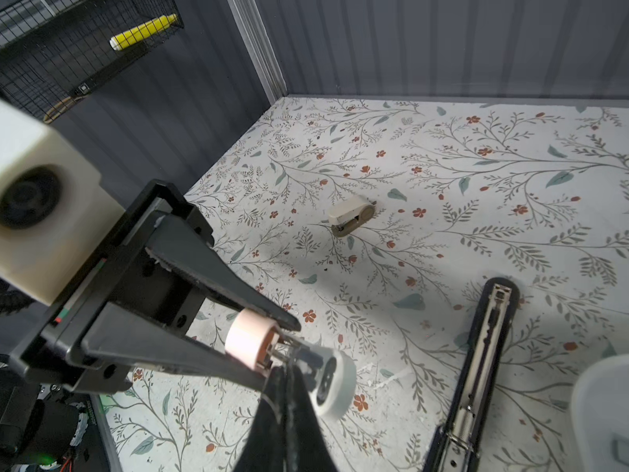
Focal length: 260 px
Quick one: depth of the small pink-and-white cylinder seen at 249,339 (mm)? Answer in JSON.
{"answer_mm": 109}
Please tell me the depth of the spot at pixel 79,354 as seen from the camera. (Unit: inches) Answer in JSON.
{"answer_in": 3.9}
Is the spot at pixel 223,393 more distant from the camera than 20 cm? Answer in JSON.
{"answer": true}
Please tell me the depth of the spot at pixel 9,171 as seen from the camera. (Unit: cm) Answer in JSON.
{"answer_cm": 5.6}
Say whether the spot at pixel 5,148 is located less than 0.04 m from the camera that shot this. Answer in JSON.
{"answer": false}
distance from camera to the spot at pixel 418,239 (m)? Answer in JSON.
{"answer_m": 0.360}
